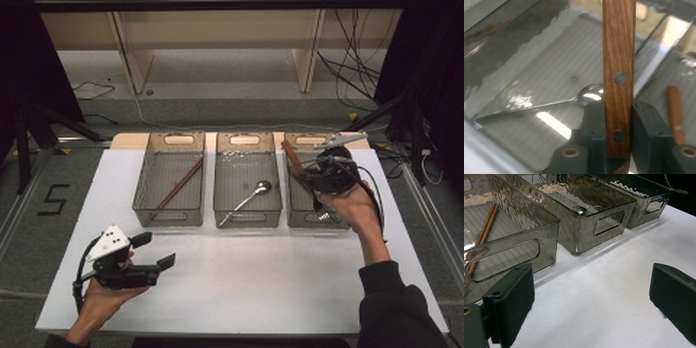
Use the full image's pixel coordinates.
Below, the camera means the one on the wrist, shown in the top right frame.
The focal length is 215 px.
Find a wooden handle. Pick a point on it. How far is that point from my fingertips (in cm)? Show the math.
Where the fingertips would meet: pixel (615, 119), depth: about 11.2 cm
Wooden handle: pixel (619, 57), depth: about 8.5 cm
Ahead = object depth - fingertip depth = 8.5 - 11.2 = -2.7 cm
Right of the fingertips: about -0.1 cm
Down from the fingertips: about -2.6 cm
Total distance = sqrt(ahead^2 + right^2 + down^2) = sqrt((-2.7)^2 + (-0.1)^2 + (-2.6)^2) = 3.7 cm
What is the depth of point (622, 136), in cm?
9.0
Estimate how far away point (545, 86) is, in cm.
30.0
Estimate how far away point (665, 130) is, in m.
0.07
